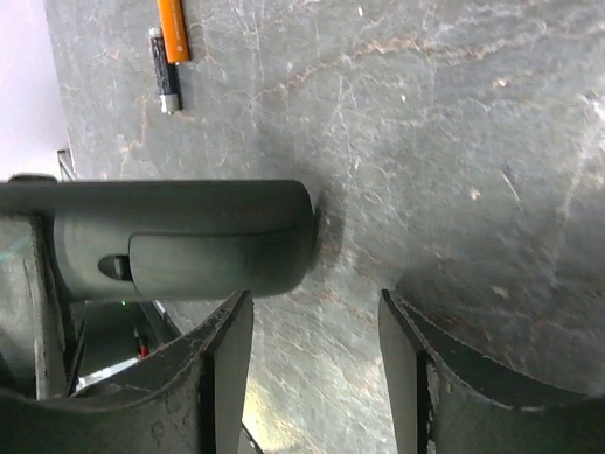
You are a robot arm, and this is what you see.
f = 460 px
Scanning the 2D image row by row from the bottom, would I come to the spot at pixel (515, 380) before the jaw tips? Yes
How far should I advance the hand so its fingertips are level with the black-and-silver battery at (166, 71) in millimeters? Approximately 140 millimeters
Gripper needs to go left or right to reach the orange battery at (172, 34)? Left
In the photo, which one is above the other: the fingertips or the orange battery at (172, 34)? The orange battery at (172, 34)
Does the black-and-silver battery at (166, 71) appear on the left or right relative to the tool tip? Left
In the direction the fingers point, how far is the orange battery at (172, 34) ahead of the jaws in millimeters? Approximately 134 millimeters
